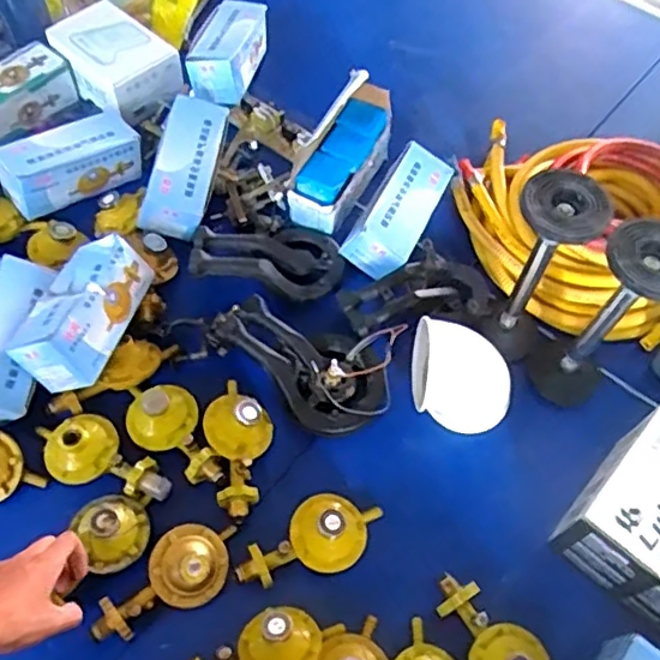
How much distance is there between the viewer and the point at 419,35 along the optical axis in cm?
134.3

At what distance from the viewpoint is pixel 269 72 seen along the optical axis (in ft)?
4.140

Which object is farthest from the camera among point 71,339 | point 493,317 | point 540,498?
point 493,317

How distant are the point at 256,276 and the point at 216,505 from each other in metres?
0.295

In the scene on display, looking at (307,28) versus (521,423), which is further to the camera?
(307,28)

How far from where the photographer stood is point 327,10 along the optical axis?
1.363 metres

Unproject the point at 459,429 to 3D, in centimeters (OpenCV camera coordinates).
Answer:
(16.1, 12.4, 85.6)

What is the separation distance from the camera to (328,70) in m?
1.268

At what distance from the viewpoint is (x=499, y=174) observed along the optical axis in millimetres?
1051

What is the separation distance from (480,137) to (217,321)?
23.16 inches

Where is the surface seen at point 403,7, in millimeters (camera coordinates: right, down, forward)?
(149, -650, 1385)

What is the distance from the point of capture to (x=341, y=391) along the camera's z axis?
0.864 m

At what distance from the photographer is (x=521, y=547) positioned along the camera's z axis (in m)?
0.803

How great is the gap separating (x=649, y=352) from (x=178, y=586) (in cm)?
67.9

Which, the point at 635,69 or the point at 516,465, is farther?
the point at 635,69

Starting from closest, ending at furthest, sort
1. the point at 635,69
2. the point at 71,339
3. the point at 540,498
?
the point at 71,339
the point at 540,498
the point at 635,69

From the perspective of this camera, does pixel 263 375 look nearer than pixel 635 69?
Yes

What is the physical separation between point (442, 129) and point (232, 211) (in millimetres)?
403

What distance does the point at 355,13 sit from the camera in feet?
4.468

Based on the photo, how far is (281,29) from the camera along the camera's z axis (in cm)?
130.4

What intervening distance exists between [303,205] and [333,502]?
42.5cm

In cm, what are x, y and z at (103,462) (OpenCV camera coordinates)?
(-26.1, 15.3, 79.0)

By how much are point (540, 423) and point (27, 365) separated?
2.074 feet
